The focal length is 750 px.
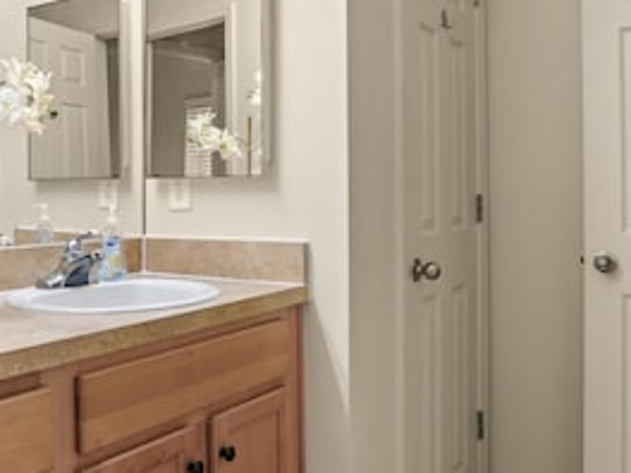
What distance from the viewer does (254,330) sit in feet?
5.45

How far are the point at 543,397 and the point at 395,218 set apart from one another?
3.41 feet

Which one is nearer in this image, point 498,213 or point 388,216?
point 388,216

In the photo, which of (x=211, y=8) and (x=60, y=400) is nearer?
(x=60, y=400)

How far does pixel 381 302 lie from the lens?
6.39 feet

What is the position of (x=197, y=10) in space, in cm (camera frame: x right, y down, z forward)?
(-32, -61, 197)

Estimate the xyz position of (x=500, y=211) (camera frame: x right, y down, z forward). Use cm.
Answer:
(63, -9, 269)

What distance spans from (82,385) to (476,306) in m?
1.68

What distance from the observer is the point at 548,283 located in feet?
8.59

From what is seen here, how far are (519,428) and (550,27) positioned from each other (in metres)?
1.36

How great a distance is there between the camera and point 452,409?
8.00 feet

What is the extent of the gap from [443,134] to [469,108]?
292 mm

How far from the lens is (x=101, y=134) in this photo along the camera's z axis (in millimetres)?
2074

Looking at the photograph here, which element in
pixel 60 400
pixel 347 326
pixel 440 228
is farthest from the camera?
pixel 440 228

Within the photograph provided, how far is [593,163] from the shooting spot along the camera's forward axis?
2.33 metres

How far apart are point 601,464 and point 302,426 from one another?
1.03 meters

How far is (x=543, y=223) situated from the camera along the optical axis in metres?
2.62

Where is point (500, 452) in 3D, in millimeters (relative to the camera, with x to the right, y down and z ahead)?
(630, 747, 2722)

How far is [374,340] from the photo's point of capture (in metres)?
1.92

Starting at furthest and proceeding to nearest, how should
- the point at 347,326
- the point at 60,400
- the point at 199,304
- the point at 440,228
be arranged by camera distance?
1. the point at 440,228
2. the point at 347,326
3. the point at 199,304
4. the point at 60,400

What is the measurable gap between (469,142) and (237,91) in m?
0.96

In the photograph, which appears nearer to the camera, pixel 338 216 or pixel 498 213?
pixel 338 216

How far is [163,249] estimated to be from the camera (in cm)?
208
